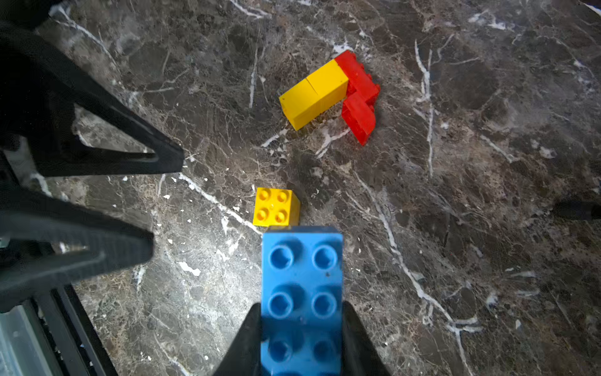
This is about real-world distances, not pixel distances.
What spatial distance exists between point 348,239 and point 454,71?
235 mm

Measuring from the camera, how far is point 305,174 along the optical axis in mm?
264

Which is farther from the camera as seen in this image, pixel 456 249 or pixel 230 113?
pixel 230 113

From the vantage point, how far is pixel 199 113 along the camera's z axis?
29.3 cm

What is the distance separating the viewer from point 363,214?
0.249 meters

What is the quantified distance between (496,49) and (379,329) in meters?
0.343

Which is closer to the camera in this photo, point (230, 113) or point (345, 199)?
point (345, 199)

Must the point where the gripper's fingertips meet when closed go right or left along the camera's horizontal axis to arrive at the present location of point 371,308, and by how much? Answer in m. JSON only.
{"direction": "right", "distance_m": 0.081}

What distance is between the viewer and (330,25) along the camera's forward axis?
0.954ft

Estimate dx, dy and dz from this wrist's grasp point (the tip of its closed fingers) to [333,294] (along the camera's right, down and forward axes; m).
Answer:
(0.013, -0.016, -0.017)

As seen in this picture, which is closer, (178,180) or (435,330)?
(435,330)

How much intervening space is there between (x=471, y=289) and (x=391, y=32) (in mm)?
306

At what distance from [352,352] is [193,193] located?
263mm

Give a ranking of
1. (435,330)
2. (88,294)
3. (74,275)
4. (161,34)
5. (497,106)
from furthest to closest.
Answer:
1. (161,34)
2. (88,294)
3. (497,106)
4. (435,330)
5. (74,275)

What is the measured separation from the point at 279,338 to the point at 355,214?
0.623 ft

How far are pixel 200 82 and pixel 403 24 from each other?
285mm

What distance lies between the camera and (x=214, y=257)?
10.24 inches

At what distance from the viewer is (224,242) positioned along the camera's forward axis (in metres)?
0.262

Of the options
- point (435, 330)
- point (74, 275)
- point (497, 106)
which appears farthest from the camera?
point (497, 106)

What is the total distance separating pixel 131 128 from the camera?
0.112m

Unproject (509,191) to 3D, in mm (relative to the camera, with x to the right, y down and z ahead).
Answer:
(237, -2, 235)

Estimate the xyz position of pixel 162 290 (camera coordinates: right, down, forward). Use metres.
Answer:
(-0.167, 0.112, 0.261)

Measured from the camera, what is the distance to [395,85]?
268mm

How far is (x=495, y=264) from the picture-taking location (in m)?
0.226

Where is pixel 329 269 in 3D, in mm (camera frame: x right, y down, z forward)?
(12, 26, 78)

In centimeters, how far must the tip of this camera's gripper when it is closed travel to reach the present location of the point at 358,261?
16.3

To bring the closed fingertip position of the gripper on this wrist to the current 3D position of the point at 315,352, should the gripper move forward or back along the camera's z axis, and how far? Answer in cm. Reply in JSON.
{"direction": "back", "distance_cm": 1.7}
